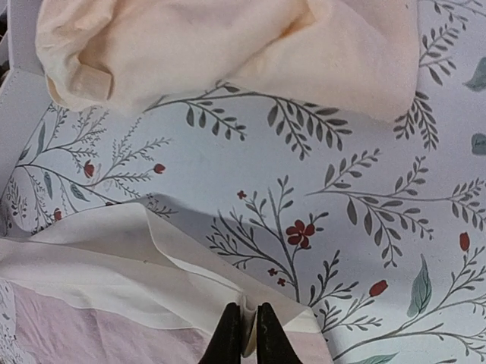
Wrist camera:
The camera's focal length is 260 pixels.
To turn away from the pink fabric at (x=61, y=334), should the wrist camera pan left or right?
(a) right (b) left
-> a
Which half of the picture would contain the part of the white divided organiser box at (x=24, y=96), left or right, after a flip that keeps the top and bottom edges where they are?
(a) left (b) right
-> b
